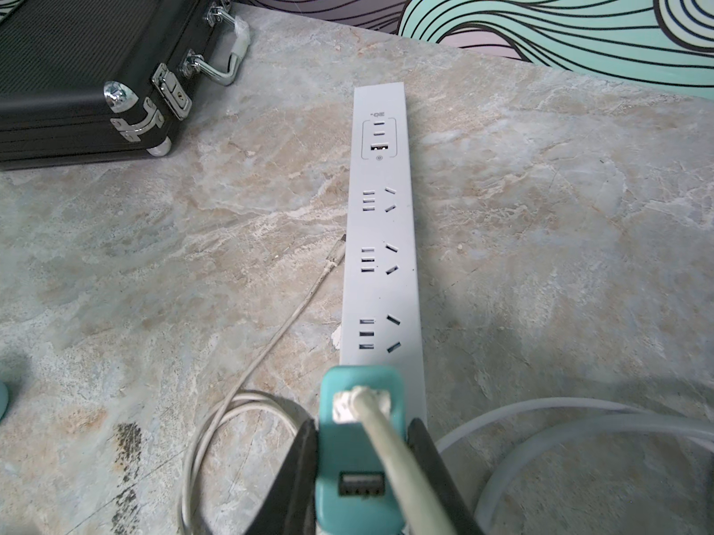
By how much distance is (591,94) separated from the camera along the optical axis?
270 mm

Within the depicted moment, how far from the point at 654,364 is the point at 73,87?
1.480 ft

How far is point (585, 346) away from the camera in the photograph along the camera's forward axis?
0.590 feet

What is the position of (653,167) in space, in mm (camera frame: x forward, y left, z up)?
(230, -228, 72)

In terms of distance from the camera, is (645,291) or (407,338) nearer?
(407,338)

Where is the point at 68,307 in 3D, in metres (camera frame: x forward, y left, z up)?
(0.232, 0.222, -0.029)

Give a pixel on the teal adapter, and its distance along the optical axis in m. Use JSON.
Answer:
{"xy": [358, 378], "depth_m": 0.082}

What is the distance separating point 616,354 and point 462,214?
0.123 m

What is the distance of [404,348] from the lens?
16.1 centimetres

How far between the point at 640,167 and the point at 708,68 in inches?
4.65

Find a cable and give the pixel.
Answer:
[385, 445]

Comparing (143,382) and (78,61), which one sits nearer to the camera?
(143,382)

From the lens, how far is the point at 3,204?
0.291m

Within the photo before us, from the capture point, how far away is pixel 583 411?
0.542ft

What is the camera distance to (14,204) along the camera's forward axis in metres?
0.290

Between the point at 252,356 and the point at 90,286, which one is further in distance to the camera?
the point at 90,286

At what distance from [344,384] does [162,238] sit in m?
0.240

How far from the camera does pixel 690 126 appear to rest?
0.801 feet

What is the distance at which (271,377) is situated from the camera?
192 mm

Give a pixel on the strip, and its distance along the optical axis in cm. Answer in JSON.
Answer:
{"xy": [381, 259], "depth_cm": 18.7}
